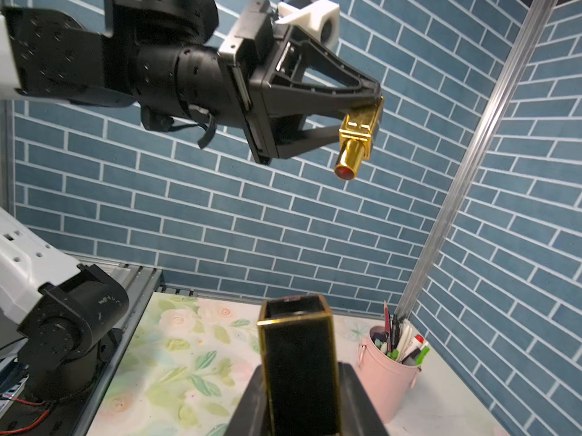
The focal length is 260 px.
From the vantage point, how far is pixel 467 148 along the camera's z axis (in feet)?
2.335

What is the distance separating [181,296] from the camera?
0.573m

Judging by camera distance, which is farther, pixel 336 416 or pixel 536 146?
pixel 536 146

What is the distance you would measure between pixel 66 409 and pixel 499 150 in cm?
97.1

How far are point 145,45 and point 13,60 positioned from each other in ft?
0.392

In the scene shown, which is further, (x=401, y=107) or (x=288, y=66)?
(x=401, y=107)

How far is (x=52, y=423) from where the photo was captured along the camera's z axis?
0.292 metres

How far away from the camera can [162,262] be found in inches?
24.91

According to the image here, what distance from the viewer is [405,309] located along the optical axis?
2.681 feet

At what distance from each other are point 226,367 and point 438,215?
688 mm

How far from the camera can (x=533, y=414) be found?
48.2 centimetres

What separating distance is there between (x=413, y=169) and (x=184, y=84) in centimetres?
64.1

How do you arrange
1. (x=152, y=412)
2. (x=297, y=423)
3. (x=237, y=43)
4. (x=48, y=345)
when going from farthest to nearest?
(x=152, y=412)
(x=48, y=345)
(x=237, y=43)
(x=297, y=423)

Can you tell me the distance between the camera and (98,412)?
325 millimetres

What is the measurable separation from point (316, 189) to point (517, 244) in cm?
47.9

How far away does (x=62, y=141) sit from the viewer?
51.9cm

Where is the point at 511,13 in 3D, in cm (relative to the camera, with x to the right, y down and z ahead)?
(52.6, -45.4, 61.5)

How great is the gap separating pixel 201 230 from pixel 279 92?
1.657 ft

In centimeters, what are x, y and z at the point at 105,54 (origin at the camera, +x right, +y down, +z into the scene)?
(-14.9, -12.2, 21.7)

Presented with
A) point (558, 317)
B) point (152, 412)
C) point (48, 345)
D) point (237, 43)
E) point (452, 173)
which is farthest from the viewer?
point (452, 173)

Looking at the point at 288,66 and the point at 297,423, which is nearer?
the point at 297,423

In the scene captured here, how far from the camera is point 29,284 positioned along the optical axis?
0.871 feet

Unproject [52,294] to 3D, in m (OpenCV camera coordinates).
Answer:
(-0.243, 0.073, 0.267)
